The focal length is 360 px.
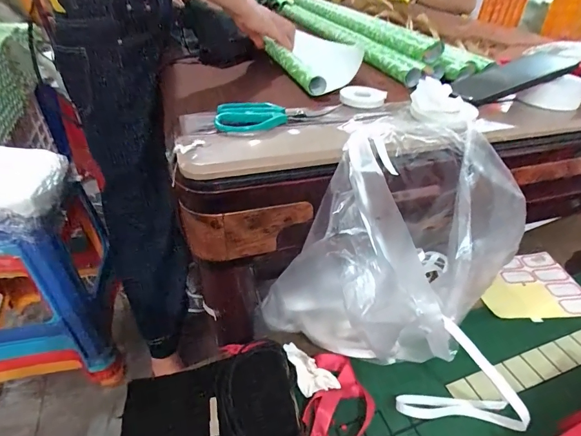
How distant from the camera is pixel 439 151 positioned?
1.390 ft

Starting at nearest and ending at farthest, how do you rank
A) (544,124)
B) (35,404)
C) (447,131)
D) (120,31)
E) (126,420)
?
(126,420), (447,131), (544,124), (120,31), (35,404)

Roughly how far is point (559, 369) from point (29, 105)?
204.3cm

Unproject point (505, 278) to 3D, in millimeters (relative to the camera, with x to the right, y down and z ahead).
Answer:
(350, 98, 593)

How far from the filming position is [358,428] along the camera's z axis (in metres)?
0.411

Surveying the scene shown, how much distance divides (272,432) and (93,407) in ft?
2.521

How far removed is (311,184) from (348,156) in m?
0.049

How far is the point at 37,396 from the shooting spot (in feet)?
3.032

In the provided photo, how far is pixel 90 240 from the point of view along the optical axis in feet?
3.087

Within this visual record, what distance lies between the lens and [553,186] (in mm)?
530

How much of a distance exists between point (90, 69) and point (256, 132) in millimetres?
853

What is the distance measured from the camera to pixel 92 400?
0.933 metres

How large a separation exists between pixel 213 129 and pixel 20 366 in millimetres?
817

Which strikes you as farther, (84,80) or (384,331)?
(84,80)

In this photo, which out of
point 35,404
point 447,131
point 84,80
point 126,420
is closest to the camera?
point 126,420

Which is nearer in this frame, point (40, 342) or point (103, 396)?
point (40, 342)

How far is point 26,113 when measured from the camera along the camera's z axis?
1441 mm

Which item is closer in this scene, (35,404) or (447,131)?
(447,131)

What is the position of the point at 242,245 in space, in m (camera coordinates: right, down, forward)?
(-0.055, 0.031, 0.412)

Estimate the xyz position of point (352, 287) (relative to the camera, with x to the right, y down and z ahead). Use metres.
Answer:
(0.056, 0.063, 0.329)

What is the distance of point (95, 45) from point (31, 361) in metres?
0.773

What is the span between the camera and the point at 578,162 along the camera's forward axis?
51.0cm

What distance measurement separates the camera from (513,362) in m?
0.482
